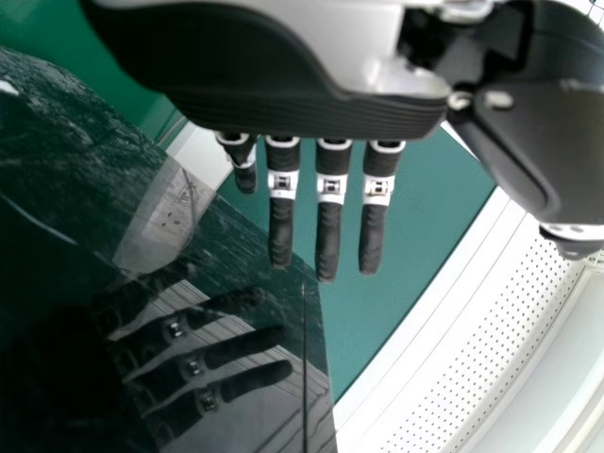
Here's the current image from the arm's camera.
The camera is separated from the spot at (47, 418) by 6 cm.
The image puts the spot at (69, 426) at a depth of 6 cm.
